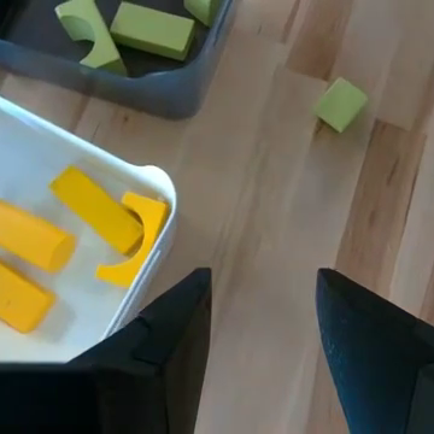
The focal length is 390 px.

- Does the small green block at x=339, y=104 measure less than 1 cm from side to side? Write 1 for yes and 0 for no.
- 0
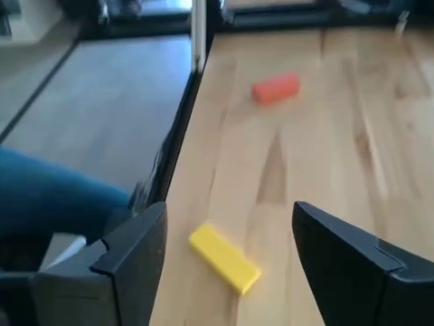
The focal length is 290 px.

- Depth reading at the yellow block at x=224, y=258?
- 26 cm.
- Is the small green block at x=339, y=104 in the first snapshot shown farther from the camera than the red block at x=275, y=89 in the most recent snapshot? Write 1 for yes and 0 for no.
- 0
